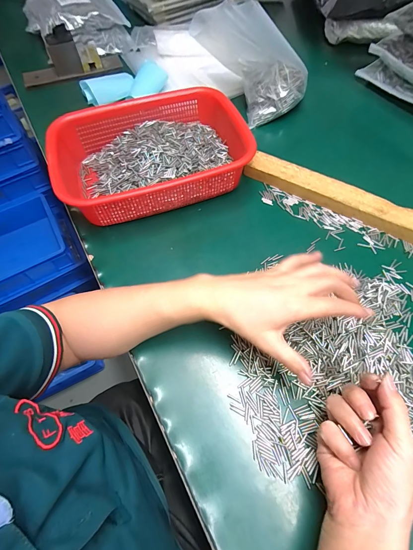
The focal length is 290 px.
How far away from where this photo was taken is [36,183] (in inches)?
41.31

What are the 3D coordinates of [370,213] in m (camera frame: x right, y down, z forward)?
(0.234, -0.088, 0.411)

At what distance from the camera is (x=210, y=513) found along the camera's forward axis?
269 mm

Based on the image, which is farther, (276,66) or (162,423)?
(276,66)

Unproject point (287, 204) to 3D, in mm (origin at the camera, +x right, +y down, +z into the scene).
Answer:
(127, -111, 450)

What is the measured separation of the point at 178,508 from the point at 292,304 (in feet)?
1.156

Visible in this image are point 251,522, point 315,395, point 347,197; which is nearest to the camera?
point 251,522

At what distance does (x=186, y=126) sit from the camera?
502 millimetres

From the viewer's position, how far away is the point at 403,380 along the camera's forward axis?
1.026ft

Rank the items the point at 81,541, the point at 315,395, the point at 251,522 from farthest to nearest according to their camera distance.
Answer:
the point at 315,395 → the point at 251,522 → the point at 81,541

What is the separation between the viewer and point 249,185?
473 mm

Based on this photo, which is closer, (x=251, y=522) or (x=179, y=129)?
(x=251, y=522)

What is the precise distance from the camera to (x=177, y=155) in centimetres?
44.6

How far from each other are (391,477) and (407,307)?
216 millimetres

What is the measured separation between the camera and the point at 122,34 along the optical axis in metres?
0.689

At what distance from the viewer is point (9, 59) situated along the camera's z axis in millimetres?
1005

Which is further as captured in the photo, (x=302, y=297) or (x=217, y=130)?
(x=217, y=130)

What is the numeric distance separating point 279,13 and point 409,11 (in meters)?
0.458

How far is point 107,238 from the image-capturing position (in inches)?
16.90

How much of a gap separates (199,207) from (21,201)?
91.4 cm

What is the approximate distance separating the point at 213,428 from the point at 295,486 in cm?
9.3

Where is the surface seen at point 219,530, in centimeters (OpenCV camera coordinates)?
(1.2, 23.5, 26.3)

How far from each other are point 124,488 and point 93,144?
0.503 metres
